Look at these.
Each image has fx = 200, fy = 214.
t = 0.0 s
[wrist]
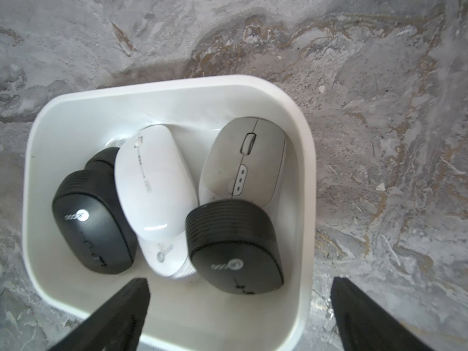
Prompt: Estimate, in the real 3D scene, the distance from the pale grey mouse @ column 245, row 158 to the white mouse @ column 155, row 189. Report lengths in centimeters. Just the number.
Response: 7.4

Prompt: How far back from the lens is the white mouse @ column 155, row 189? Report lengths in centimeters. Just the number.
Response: 15.9

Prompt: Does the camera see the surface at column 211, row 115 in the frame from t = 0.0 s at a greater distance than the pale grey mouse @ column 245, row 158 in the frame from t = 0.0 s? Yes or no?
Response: yes

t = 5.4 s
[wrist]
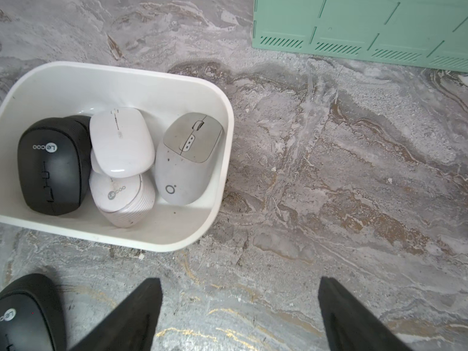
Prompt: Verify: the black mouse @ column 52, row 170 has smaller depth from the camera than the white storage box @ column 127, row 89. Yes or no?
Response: yes

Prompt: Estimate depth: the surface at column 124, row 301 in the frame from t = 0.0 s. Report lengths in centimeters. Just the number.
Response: 7.8

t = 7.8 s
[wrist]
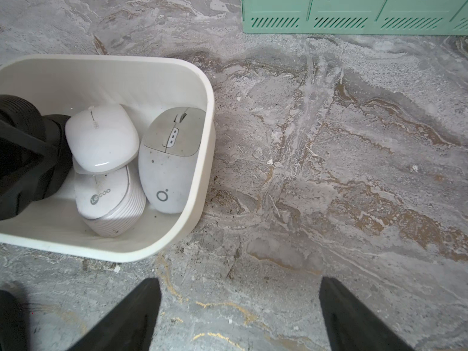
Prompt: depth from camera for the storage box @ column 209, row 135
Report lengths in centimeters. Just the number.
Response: 16.5

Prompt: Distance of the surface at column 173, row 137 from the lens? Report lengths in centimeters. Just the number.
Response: 19.7

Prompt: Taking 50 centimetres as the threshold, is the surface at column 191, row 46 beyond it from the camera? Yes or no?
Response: no

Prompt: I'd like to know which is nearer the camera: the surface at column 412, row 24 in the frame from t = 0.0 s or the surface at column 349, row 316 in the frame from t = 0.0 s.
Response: surface at column 349, row 316 in the frame from t = 0.0 s

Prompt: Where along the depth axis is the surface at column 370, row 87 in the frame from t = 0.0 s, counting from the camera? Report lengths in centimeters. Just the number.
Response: 15.3

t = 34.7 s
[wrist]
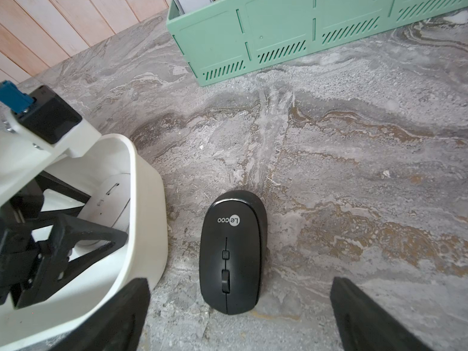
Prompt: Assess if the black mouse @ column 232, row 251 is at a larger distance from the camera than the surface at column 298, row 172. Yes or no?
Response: no

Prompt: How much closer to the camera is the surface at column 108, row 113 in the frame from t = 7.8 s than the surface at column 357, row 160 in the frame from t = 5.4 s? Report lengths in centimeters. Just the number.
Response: 4.0

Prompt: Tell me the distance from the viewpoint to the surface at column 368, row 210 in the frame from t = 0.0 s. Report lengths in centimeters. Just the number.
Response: 15.3

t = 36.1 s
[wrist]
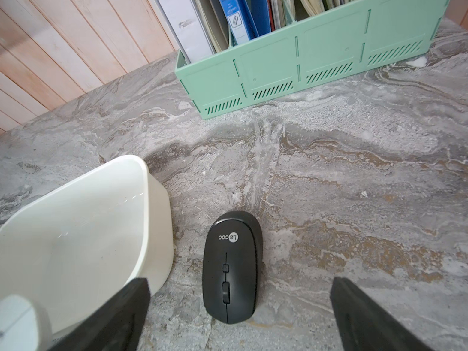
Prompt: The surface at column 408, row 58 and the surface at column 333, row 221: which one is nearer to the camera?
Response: surface at column 333, row 221

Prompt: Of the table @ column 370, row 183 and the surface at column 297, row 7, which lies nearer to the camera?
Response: table @ column 370, row 183

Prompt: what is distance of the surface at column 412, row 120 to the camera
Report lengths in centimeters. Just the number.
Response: 22.3

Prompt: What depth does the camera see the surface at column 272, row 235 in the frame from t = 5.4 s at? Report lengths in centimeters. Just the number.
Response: 23.6

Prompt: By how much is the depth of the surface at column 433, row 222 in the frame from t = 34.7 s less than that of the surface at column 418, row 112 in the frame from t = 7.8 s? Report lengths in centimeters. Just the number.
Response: 6.0

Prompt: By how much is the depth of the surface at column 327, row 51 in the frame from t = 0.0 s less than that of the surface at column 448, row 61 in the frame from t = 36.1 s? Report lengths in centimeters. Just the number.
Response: 7.6

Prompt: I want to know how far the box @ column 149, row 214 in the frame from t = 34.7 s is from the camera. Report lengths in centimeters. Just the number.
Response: 19.0

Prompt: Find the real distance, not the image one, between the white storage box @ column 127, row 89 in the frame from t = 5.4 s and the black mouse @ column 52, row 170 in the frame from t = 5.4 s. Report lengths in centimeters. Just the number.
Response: 11.6

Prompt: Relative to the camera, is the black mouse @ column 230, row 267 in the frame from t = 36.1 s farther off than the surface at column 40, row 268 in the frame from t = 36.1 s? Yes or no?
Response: no

